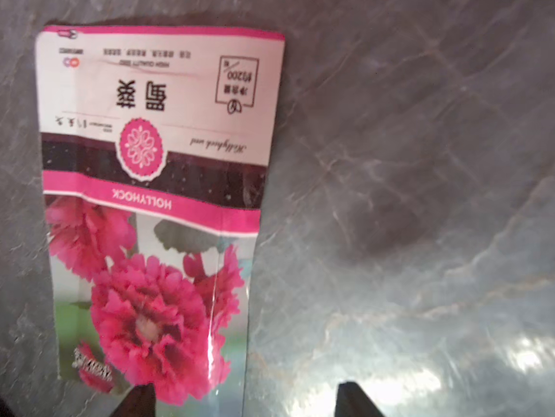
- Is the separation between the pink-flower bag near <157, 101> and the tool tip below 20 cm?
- Yep
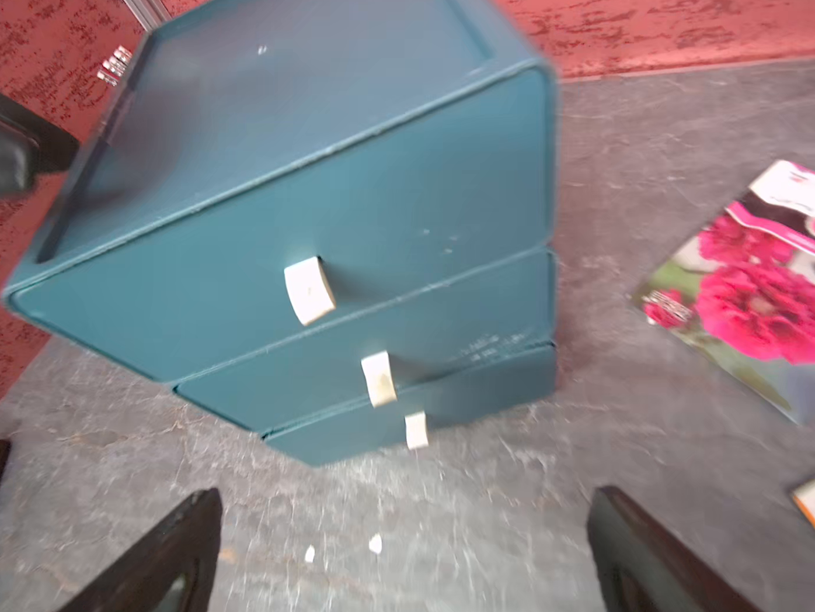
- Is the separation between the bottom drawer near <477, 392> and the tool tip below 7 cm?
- Nope
